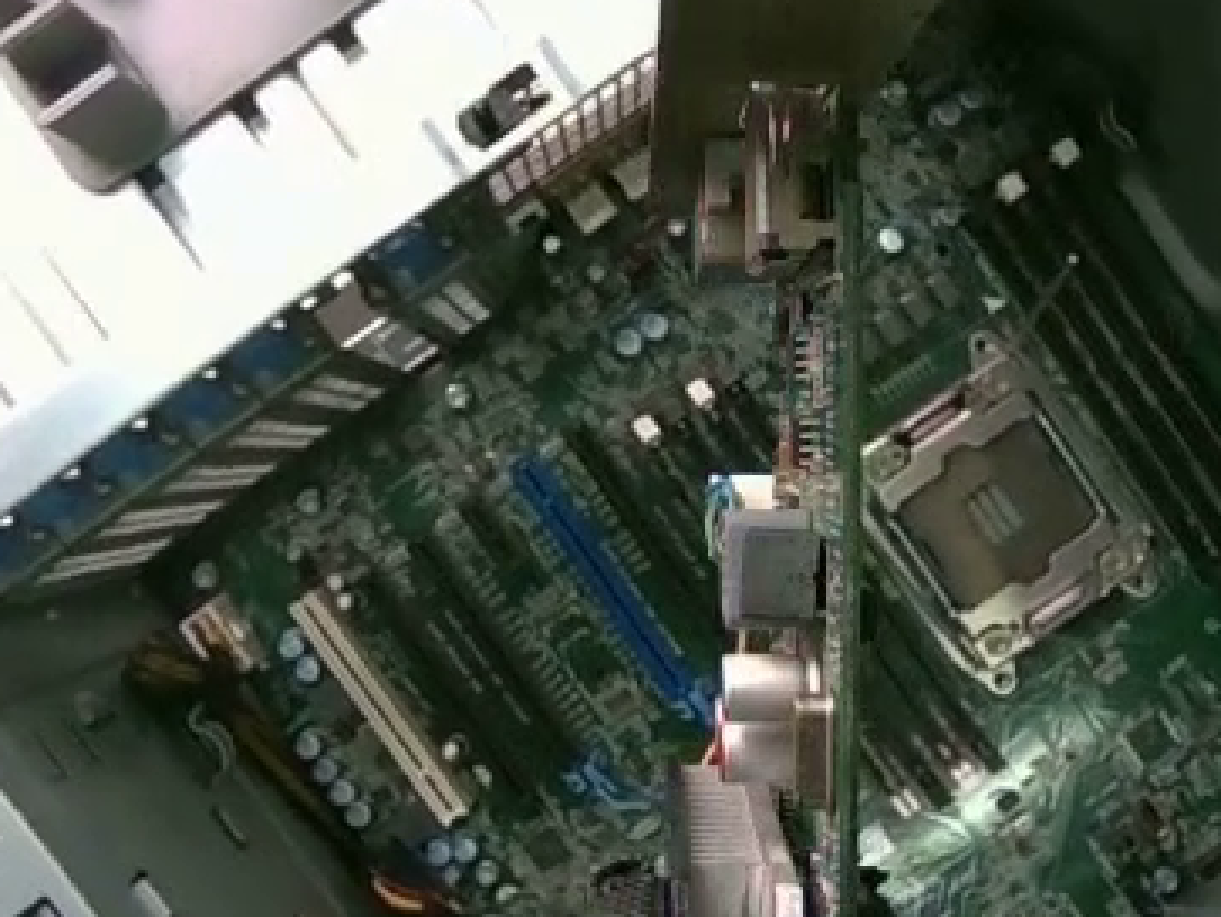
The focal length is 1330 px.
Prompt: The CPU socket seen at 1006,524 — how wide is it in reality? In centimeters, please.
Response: 7.6 centimeters wide.

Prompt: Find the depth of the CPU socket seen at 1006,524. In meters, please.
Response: Looks like 0.430 meters.

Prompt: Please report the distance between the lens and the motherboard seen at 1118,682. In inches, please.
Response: About 17.1 inches.

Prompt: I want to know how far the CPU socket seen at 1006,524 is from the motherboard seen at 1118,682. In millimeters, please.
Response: They're about 65 millimeters apart.

